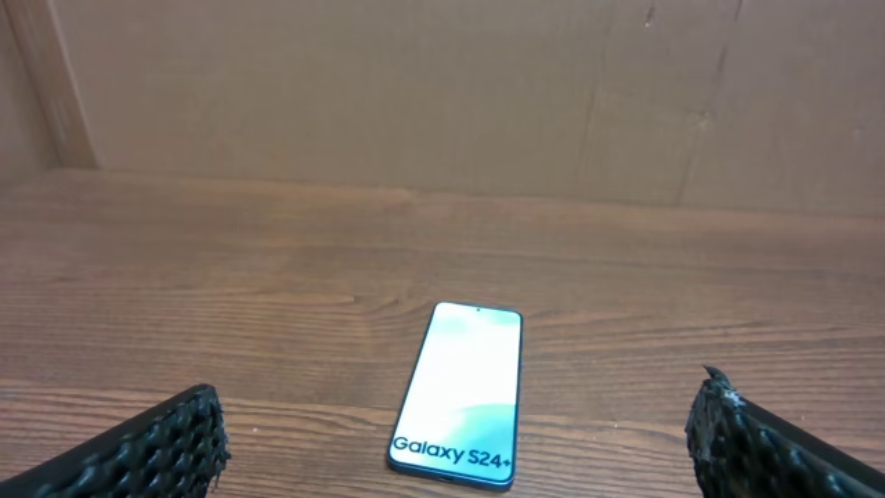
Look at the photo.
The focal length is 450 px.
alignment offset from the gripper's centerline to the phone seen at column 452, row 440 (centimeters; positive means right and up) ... 0.6, -15.0
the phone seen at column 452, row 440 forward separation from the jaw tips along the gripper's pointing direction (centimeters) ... 12.2
